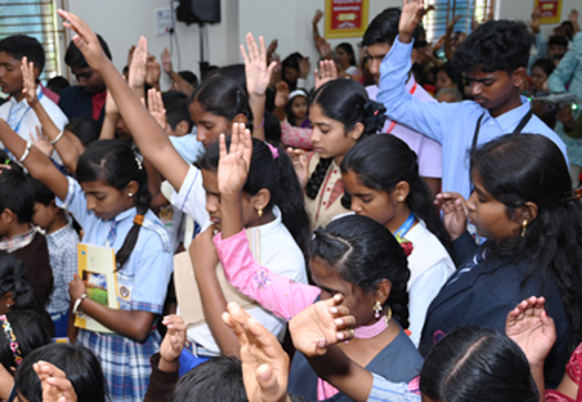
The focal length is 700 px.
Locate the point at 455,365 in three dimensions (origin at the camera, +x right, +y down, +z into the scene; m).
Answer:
(0.26, 0.26, 1.14)

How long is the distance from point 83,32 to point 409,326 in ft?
3.95

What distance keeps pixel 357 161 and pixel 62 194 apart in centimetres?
108

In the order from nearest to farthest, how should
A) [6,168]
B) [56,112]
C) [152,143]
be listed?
[152,143] → [6,168] → [56,112]

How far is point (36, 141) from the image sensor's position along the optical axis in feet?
9.77

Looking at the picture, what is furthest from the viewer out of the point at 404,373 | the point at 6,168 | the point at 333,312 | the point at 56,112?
the point at 56,112

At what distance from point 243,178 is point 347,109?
0.83m

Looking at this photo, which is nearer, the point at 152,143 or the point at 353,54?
the point at 152,143

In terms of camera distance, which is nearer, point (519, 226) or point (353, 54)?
point (519, 226)

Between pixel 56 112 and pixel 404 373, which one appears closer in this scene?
pixel 404 373

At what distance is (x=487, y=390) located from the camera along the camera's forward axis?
112cm

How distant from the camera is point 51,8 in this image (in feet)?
19.5

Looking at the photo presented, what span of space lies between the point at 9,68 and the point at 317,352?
2953 millimetres

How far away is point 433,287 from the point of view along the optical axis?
1.86 m

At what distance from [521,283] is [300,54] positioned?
17.5 feet

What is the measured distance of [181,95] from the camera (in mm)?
3715

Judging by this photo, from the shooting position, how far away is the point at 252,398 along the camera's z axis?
3.06 feet

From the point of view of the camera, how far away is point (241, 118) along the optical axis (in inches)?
88.6

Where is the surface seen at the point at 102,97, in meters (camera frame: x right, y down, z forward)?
(-1.03, -0.56, 3.75)

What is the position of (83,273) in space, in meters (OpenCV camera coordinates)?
(-0.66, 0.23, 2.18)

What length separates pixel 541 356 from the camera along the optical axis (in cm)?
142

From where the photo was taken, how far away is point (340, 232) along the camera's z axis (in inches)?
60.6

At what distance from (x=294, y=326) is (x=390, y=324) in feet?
1.52
